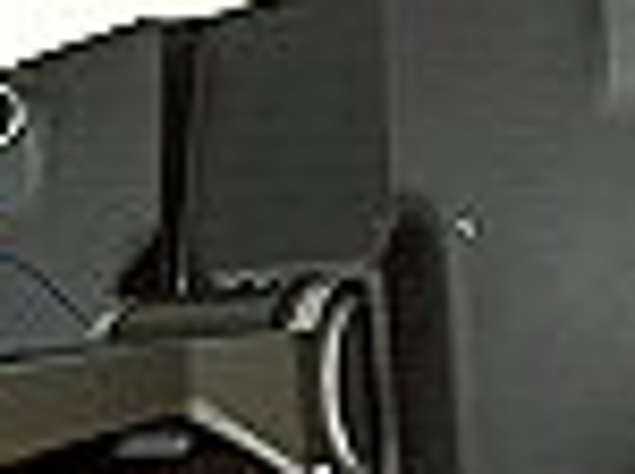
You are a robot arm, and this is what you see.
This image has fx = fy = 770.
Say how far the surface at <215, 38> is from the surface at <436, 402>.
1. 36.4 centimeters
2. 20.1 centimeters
1.
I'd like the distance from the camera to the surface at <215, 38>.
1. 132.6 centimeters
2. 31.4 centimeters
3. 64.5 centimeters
3.
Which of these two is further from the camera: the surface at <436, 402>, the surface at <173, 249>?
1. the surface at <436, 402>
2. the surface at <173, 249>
2.
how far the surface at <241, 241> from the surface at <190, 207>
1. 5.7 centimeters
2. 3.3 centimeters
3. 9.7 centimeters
1.
